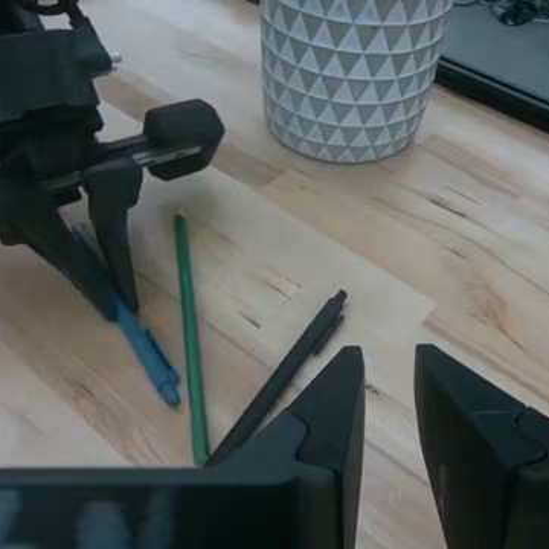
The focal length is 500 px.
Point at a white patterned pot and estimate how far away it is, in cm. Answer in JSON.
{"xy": [348, 48], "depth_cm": 30.8}
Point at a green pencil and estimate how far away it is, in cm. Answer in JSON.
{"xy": [192, 349], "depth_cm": 26.6}
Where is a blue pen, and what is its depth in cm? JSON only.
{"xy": [162, 374], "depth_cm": 25.4}
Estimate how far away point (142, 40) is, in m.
0.481
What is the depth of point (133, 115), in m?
0.402
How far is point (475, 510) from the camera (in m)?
0.071
